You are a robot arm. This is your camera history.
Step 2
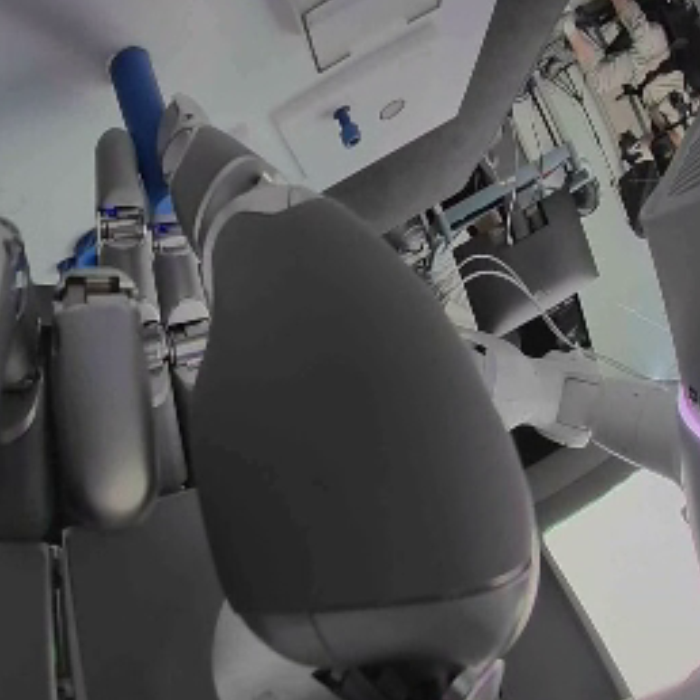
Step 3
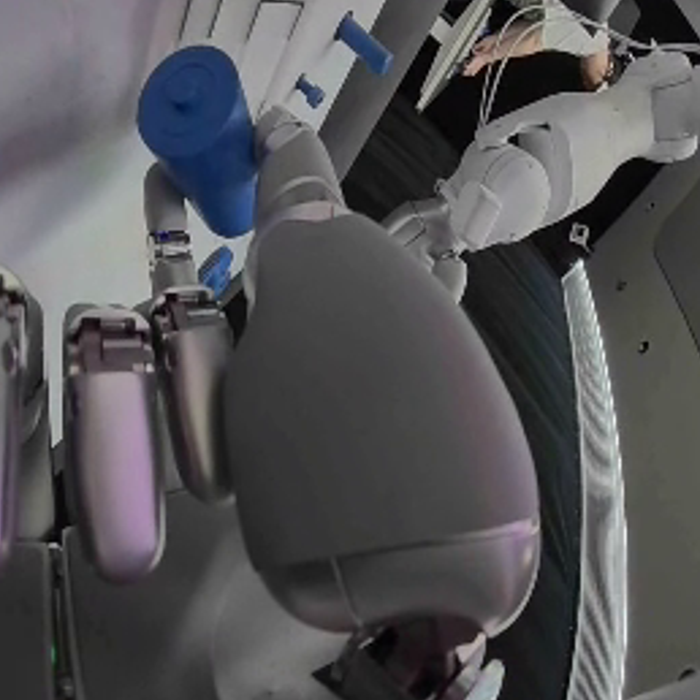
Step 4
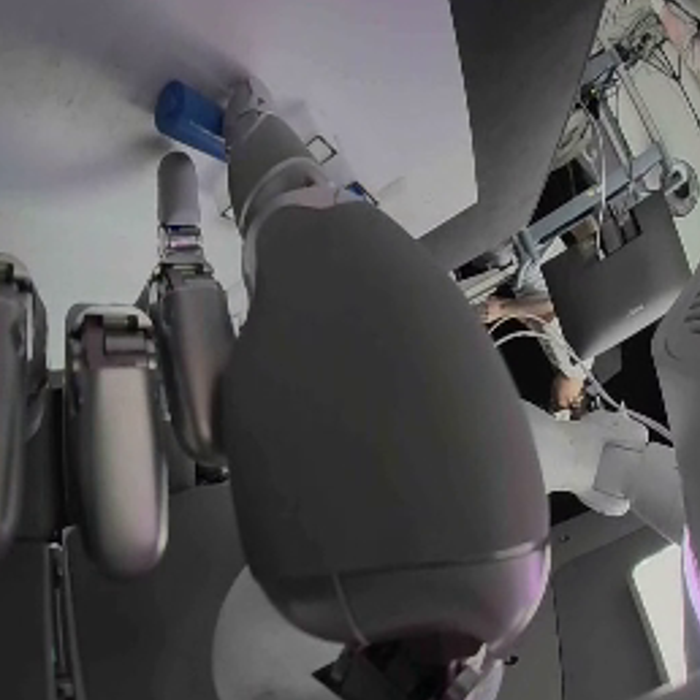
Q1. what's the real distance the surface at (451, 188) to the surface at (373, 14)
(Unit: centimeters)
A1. around 21.4 cm

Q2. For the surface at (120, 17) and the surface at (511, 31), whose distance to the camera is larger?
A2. the surface at (511, 31)

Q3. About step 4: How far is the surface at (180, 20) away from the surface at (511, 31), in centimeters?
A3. around 16.3 cm

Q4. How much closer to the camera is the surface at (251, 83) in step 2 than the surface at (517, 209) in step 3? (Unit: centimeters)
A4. 19.8 cm

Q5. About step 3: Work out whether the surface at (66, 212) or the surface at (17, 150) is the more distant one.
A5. the surface at (66, 212)

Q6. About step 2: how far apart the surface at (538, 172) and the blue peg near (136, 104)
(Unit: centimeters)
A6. around 155.4 cm

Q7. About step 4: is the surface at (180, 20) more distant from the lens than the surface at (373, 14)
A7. no

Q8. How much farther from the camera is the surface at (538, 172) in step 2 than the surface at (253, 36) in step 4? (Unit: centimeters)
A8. 123.1 cm

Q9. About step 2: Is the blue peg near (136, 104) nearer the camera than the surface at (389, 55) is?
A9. yes

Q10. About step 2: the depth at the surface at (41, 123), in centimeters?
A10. around 10.4 cm

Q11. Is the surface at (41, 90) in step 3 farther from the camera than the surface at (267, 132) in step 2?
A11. no

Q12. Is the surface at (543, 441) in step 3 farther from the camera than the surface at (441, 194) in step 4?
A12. yes

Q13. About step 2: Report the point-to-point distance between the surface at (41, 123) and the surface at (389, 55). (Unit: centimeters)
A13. around 19.3 cm

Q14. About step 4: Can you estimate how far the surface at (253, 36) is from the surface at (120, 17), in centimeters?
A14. around 4.2 cm

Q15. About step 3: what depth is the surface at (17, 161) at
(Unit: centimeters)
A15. around 7.8 cm

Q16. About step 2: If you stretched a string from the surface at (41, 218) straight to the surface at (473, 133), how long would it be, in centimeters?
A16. around 47.6 cm

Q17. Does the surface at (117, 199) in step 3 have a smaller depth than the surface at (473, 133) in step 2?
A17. yes

